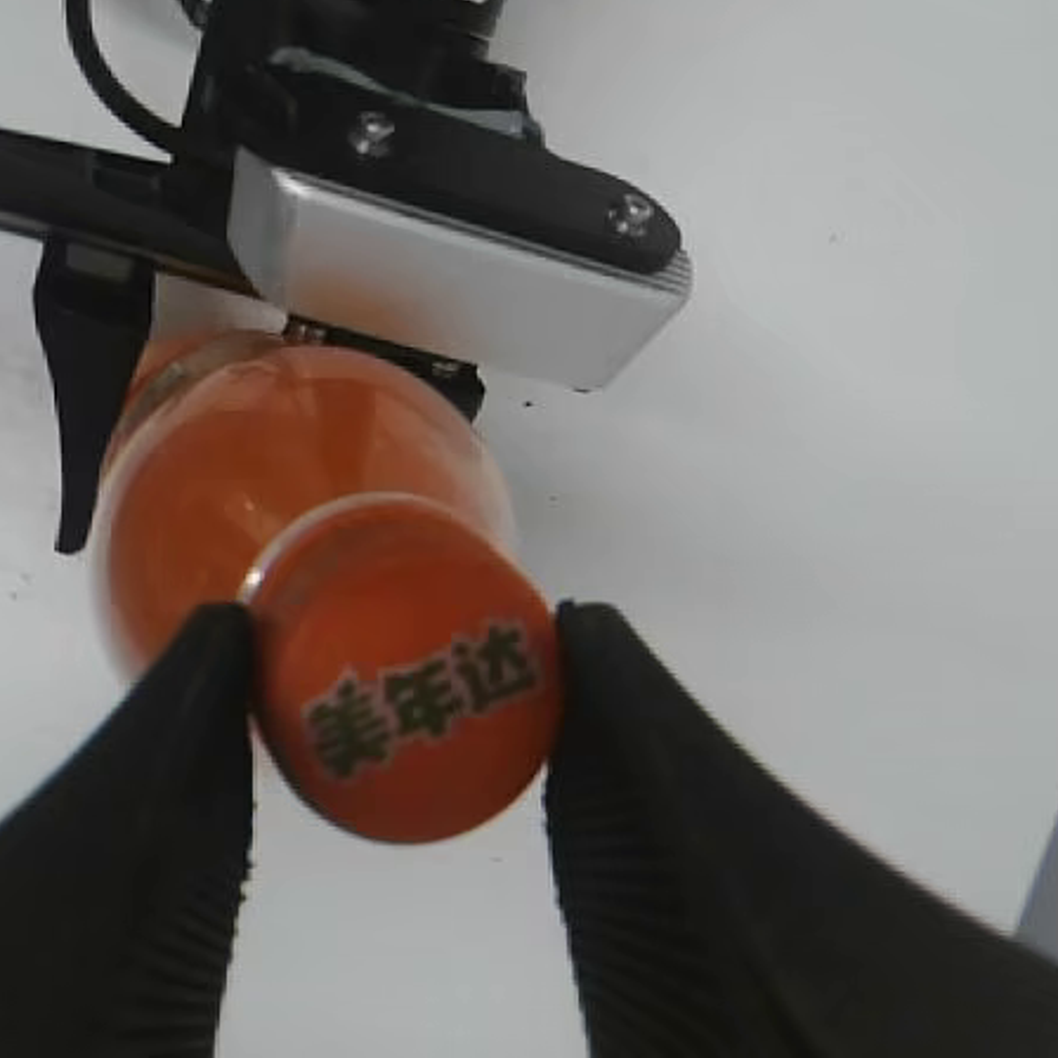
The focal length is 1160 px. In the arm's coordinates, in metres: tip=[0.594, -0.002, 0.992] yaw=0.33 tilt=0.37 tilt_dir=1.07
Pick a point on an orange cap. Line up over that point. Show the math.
Orange cap: at (405, 697)
Going straight down, the gripper lands at: (407, 692)
Gap right in the image ≈ -0.004 m
Gap up in the image ≈ 0.007 m
Image right, in the arm's axes = (cos(yaw), sin(yaw)) = (cos(0.33), sin(0.33)) = (0.946, 0.324)
Image up, in the arm's axes = (-sin(yaw), cos(yaw)) = (-0.324, 0.946)
Move = gap right × image right + gap up × image up = -0.004 × (0.946, 0.324) + 0.007 × (-0.324, 0.946) = (-0.006, 0.005) m
Goal = tip + move = (0.594, -0.002) + (-0.006, 0.005) = (0.588, 0.003) m
Length of the move = √((-0.006)² + 0.005²) = 0.008 m
Lined up already (within 0.02 m)? 0.008 < 0.02, so yes
